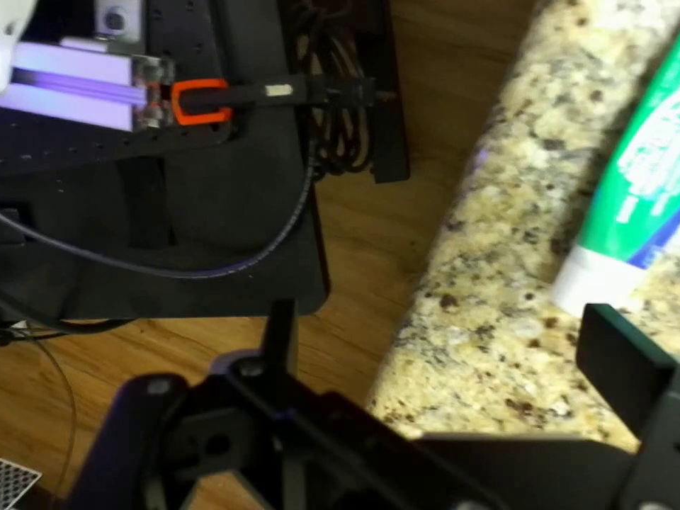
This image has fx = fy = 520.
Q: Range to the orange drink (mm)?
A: no orange drink in this image
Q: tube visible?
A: yes
